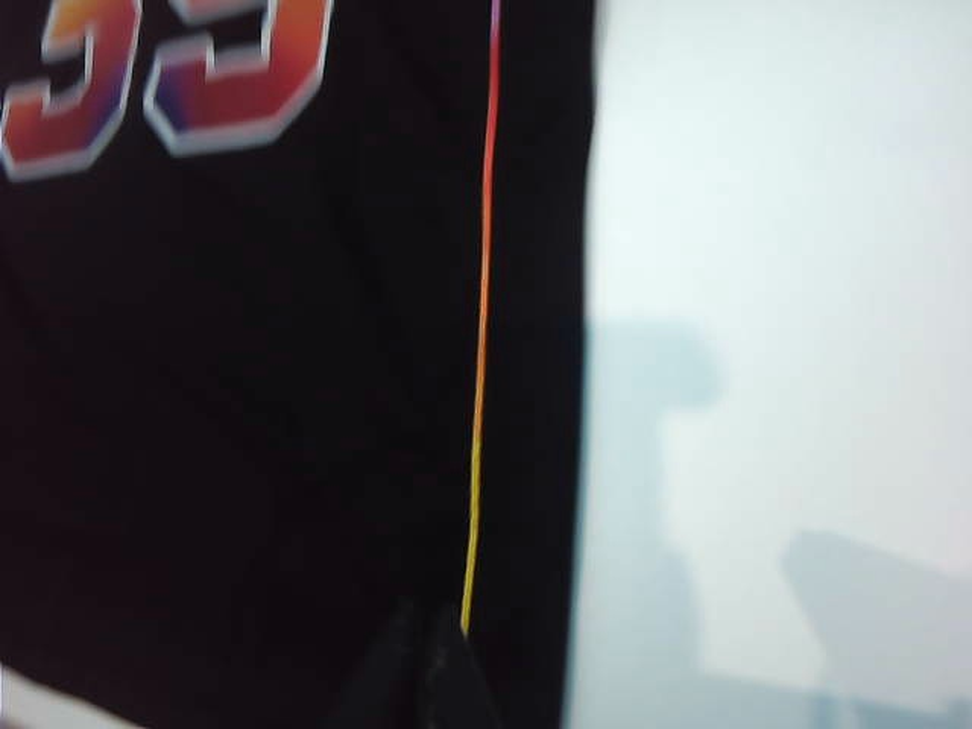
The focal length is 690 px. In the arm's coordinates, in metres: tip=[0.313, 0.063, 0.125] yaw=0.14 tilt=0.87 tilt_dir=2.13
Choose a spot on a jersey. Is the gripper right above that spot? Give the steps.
Jersey: pixel (274, 378)
Where the gripper would land: (626, 581)
Gap right in the image ≈ -0.125 m
Gap up in the image ≈ 0.061 m
Image right, in the arm's axes = (cos(yaw), sin(yaw)) = (cos(0.14), sin(0.14)) = (0.990, 0.140)
Image up, in the arm's axes = (-sin(yaw), cos(yaw)) = (-0.140, 0.990)
Move = gap right * image right + gap up * image up = -0.125 * (0.990, 0.140) + 0.061 * (-0.140, 0.990) = (-0.132, 0.043) m
Goal = tip + move = (0.313, 0.063) + (-0.132, 0.043) = (0.181, 0.106) m
Length of the move = sqrt((-0.132)^2 + 0.043^2) = 0.139 m
Lined up (within 0.02 m)? 0.139 >= 0.02, so no
